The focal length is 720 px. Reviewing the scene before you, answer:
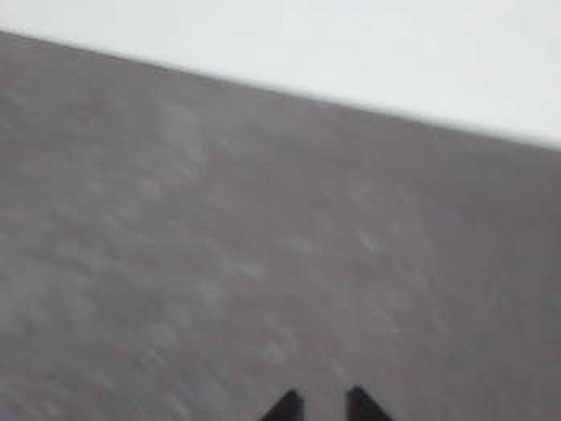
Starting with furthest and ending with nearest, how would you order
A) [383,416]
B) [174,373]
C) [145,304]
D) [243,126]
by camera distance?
[243,126], [145,304], [174,373], [383,416]

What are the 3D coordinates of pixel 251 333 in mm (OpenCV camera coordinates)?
(-15, 63, 371)

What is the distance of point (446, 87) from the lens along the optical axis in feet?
2.217

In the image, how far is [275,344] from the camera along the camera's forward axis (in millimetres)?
365

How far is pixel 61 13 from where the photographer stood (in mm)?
750

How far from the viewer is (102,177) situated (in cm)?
50.7

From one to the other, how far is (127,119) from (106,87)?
0.077 meters

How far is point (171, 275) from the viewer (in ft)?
1.347

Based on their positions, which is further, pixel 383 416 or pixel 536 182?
pixel 536 182

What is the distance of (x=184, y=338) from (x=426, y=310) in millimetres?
139

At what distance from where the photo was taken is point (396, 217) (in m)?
0.505

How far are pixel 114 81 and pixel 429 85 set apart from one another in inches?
11.54

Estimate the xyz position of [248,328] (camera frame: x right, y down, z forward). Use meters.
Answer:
(-0.017, 0.061, 0.374)

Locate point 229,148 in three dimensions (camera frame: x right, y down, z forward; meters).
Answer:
(-0.040, -0.049, 0.579)

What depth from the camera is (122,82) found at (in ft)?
2.248

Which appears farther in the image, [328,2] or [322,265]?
[328,2]

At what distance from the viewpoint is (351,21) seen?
2.209 ft

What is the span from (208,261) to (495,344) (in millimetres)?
171

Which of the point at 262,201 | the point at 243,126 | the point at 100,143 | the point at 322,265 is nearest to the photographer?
the point at 322,265

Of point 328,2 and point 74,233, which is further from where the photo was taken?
point 328,2

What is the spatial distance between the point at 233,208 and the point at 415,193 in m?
0.145

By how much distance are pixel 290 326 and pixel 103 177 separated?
0.651ft

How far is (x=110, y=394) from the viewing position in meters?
0.321
